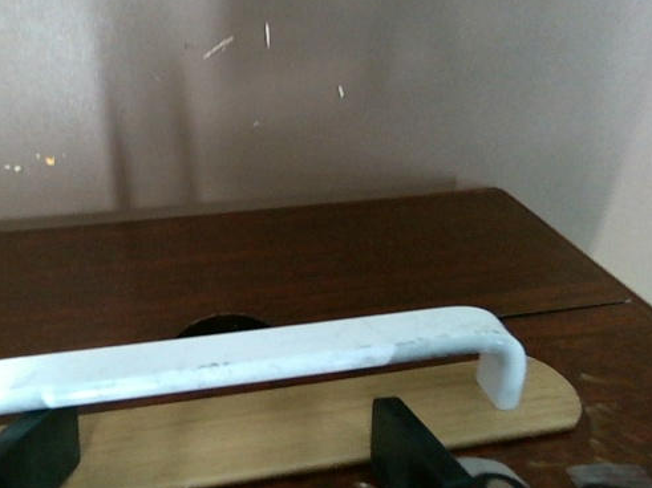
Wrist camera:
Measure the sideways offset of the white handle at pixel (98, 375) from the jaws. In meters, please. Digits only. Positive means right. -0.029
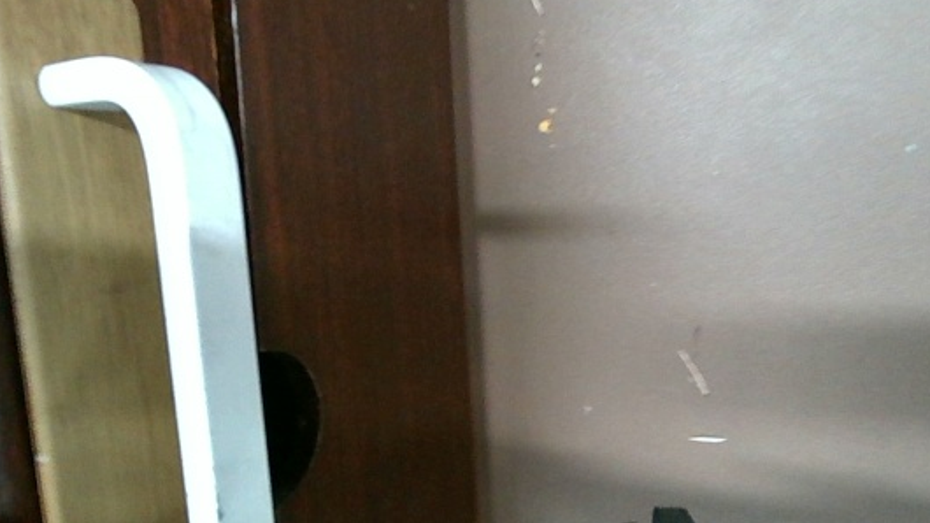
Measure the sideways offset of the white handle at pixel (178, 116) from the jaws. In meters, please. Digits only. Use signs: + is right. -0.041
